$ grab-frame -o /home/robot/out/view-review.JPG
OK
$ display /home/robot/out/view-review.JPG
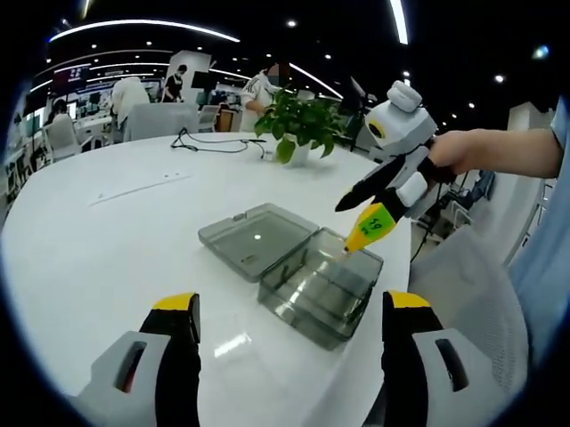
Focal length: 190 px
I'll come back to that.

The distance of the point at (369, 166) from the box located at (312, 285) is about 132.6 cm.
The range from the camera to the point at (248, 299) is 20.9 cm.
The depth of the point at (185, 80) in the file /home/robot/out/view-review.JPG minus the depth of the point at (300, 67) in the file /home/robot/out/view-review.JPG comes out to -69.2 cm.
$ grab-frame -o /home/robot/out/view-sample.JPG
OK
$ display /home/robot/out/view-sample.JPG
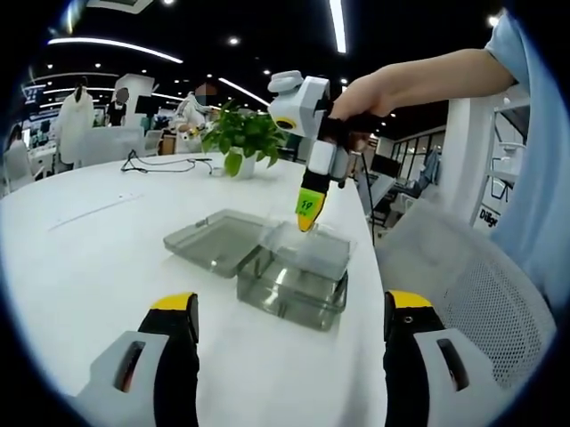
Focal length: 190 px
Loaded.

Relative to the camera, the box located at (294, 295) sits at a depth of 16.4 cm.
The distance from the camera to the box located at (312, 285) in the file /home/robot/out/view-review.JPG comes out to 25.2 cm.
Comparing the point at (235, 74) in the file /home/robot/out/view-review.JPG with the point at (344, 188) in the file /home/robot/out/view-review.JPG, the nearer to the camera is the point at (344, 188) in the file /home/robot/out/view-review.JPG.
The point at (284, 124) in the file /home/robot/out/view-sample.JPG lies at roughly 22.5 cm from the camera.
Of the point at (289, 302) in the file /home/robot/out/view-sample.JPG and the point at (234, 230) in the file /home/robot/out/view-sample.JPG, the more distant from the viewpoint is the point at (234, 230) in the file /home/robot/out/view-sample.JPG.
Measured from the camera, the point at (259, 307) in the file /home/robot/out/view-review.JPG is 20.3 cm away.
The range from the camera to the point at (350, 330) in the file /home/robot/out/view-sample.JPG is 17.9 cm.
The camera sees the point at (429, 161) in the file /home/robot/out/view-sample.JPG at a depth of 245.0 cm.
